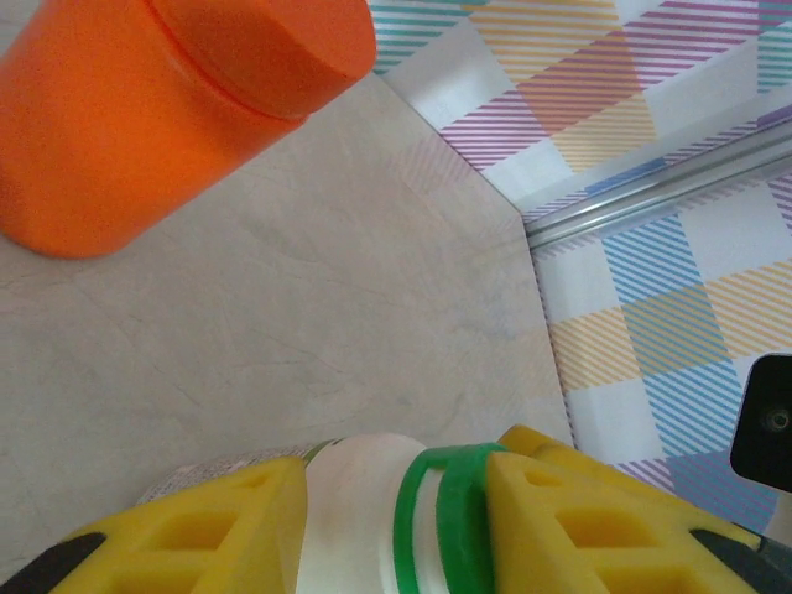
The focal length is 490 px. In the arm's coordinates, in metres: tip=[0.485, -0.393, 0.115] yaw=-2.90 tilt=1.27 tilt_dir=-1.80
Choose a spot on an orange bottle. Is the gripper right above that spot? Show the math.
Orange bottle: at (162, 111)
Where the gripper would land: (393, 482)
Error right in the image ~ -0.056 m
Error up in the image ~ 0.063 m
Image right, in the arm's axes = (cos(yaw), sin(yaw)) = (cos(-2.90), sin(-2.90)) = (-0.971, -0.239)
Image up, in the arm's axes = (-sin(yaw), cos(yaw)) = (0.239, -0.971)
Move = error right * image right + error up * image up = -0.056 * (-0.971, -0.239) + 0.063 * (0.239, -0.971) = (0.069, -0.048) m
New position = tip + move = (0.485, -0.393) + (0.069, -0.048) = (0.554, -0.441) m
Length of the move = sqrt(0.069**2 + (-0.048)**2) = 0.084 m
Lined up (within 0.02 m)? 0.084 >= 0.02, so no
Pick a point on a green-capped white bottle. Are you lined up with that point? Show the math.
Green-capped white bottle: at (360, 521)
Where the gripper would land: (393, 482)
Error right in the image ~ 0.004 m
Error up in the image ~ -0.006 m
Image right, in the arm's axes = (cos(yaw), sin(yaw)) = (cos(-2.90), sin(-2.90)) = (-0.971, -0.239)
Image up, in the arm's axes = (-sin(yaw), cos(yaw)) = (0.239, -0.971)
Move = error right * image right + error up * image up = 0.004 * (-0.971, -0.239) + (-0.006) * (0.239, -0.971) = (-0.005, 0.005) m
New position = tip + move = (0.485, -0.393) + (-0.005, 0.005) = (0.480, -0.388) m
Length of the move = sqrt((-0.005)**2 + 0.005**2) = 0.007 m
Lined up (within 0.02 m)? 0.007 < 0.02, so yes
